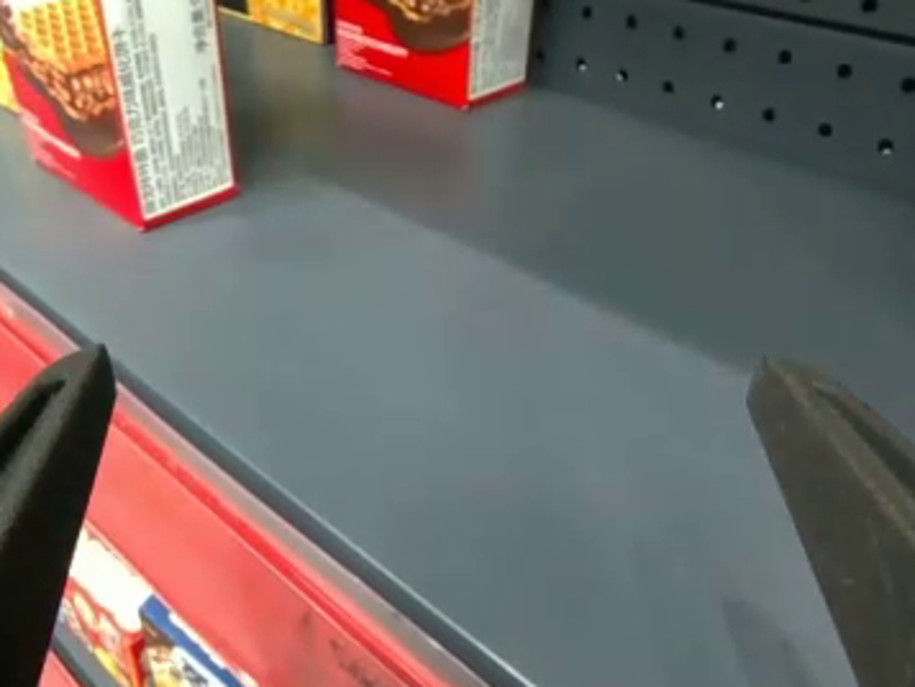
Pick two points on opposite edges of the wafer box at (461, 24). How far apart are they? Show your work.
True size ~ 10.5 cm
Opposite edges: (337, 24), (529, 24)
Size in the image = 529 - 337 = 192 px
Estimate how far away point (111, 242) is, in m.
0.330
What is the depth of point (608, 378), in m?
0.271
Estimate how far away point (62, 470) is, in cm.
10.5
